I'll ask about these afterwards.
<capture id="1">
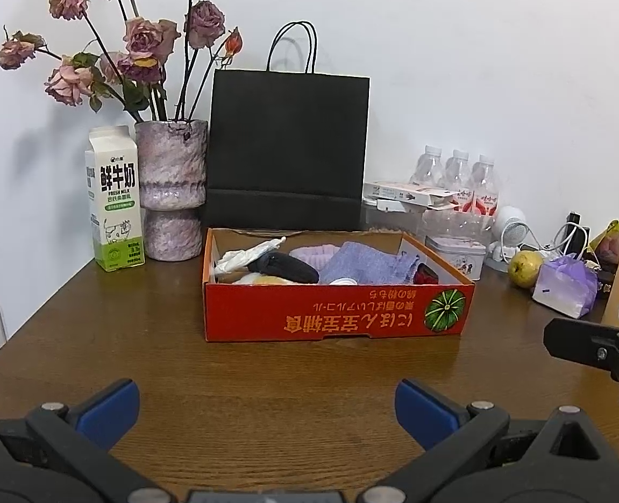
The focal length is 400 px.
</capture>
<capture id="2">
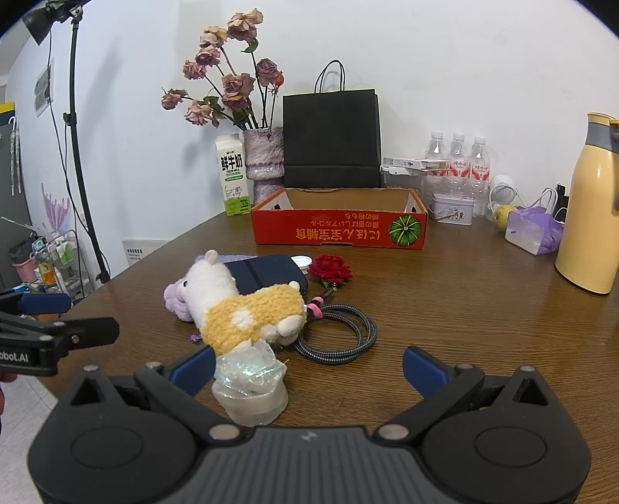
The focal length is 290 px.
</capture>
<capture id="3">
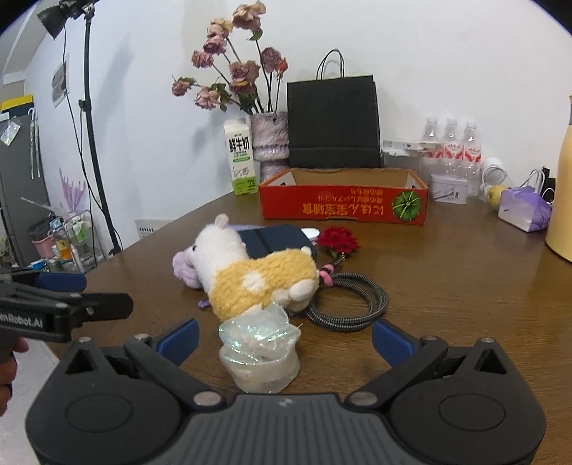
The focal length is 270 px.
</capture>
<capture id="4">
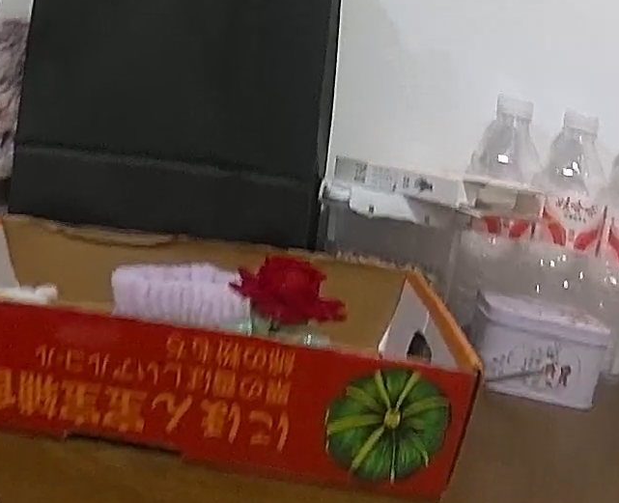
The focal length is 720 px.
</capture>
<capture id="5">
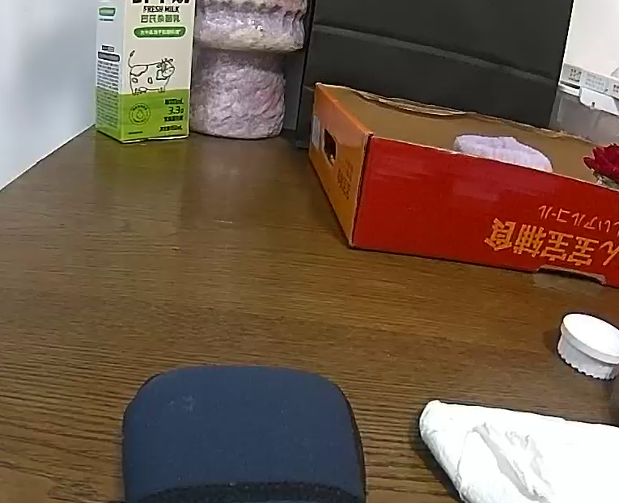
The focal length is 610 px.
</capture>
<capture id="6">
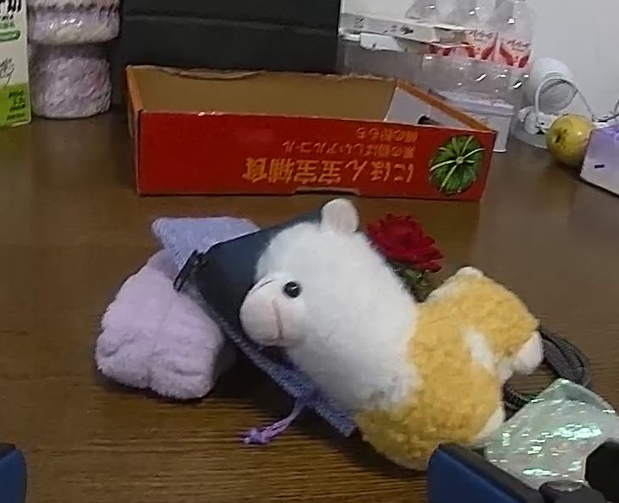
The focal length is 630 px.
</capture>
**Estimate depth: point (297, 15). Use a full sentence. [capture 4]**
Measured from the camera, point (297, 15) is 52 cm away.

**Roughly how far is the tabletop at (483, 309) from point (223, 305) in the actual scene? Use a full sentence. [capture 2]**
The tabletop at (483, 309) and point (223, 305) sit about 31 cm from each other.

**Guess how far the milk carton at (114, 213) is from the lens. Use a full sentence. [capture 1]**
The milk carton at (114, 213) appears at a camera distance of 57 cm.

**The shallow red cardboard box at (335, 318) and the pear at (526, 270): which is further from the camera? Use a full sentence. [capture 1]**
Looking at the shallow red cardboard box at (335, 318) and the pear at (526, 270), the one further back is the pear.

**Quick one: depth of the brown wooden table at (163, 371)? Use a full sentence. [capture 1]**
The estimated depth of the brown wooden table at (163, 371) from the camera is 36 cm.

